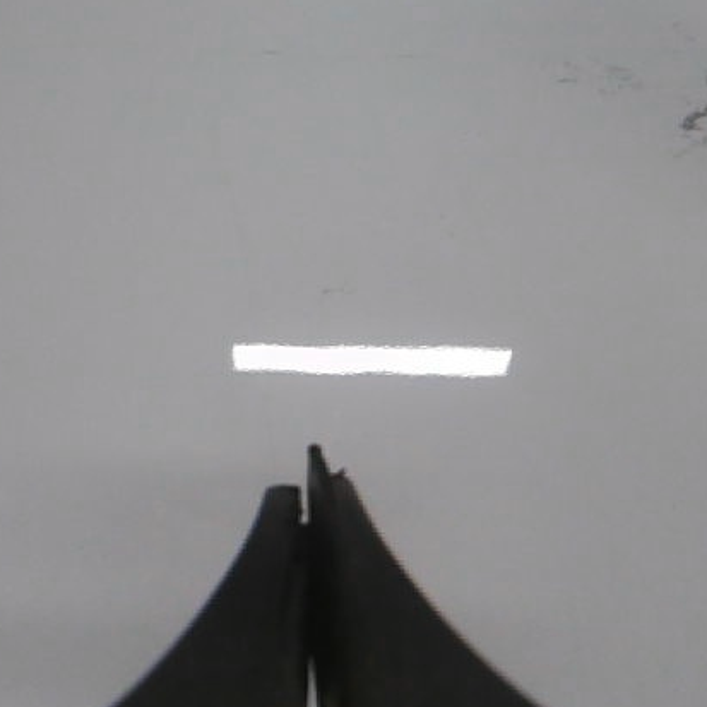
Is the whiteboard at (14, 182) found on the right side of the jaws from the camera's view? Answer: no
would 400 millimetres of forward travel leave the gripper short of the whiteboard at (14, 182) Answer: no
